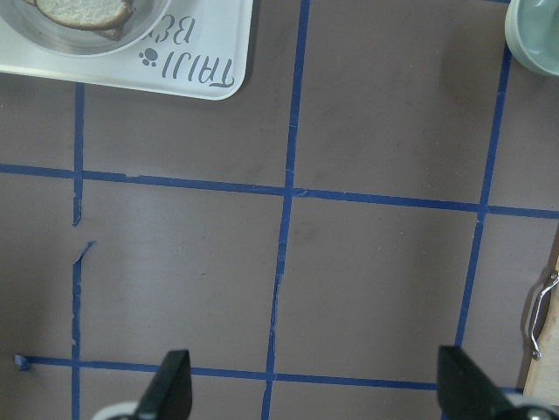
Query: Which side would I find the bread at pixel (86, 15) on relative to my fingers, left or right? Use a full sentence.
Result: With the gripper as reference, the bread at pixel (86, 15) sits to the left.
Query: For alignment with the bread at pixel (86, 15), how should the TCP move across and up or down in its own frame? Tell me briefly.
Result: The gripper should go 21.0 centimeters left and 22.5 centimeters up.
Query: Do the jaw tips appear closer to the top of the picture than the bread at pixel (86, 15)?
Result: No.
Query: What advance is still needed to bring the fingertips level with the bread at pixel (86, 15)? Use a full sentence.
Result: The forward distance from the fingertips along the approach axis to the bread at pixel (86, 15) is 27.3 centimeters.
